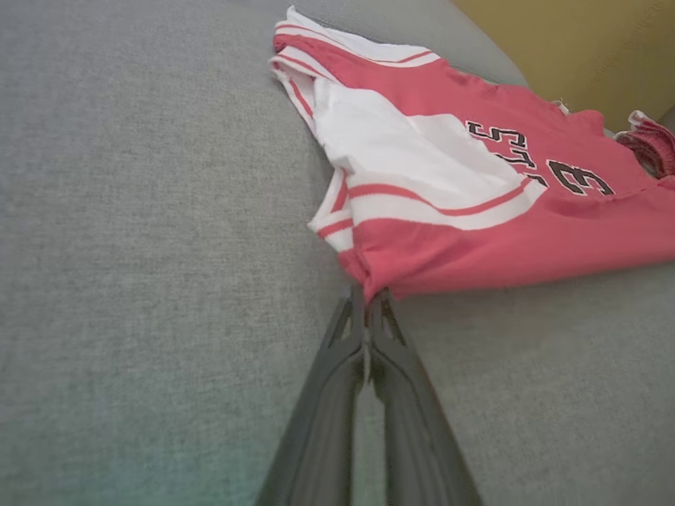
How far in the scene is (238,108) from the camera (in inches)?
7.25

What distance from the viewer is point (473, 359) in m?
0.141

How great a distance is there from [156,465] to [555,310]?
0.616 ft

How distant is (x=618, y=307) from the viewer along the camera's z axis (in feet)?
0.646

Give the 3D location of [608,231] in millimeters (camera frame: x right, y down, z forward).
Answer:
(182, -15, 214)

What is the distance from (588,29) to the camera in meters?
0.626

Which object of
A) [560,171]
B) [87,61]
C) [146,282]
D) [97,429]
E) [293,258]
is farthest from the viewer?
[560,171]

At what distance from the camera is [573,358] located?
16.1 centimetres

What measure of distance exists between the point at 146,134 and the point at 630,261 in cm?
28.6

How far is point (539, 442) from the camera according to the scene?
0.430 feet

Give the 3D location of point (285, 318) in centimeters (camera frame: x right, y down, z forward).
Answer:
(-1.8, 2.4, 12.4)

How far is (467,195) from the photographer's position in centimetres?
16.8

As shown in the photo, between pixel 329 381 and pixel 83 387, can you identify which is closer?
pixel 329 381

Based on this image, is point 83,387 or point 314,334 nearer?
point 83,387

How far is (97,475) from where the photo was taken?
86 mm

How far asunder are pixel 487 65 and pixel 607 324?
0.585 meters

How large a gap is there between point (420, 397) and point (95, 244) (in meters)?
0.114
